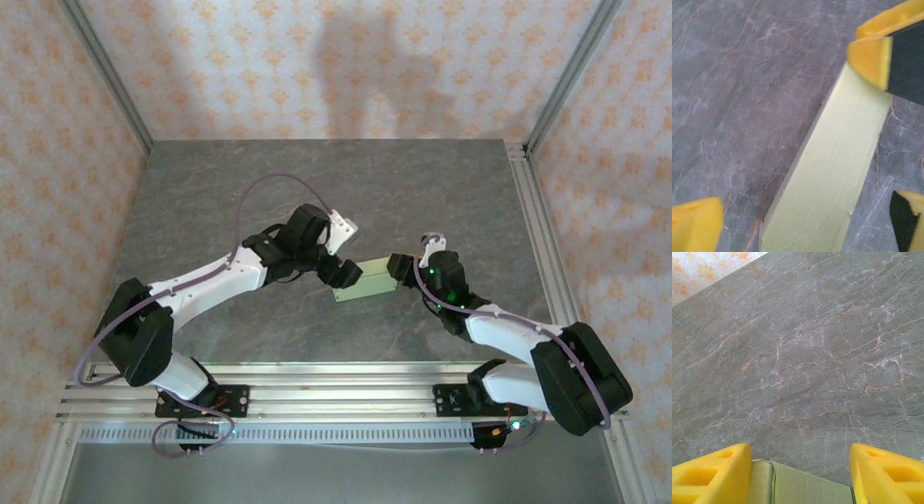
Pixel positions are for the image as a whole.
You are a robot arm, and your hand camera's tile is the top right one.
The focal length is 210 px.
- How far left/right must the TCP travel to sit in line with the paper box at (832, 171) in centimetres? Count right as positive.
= +1.7
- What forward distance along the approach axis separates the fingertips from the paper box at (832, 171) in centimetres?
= 3.7
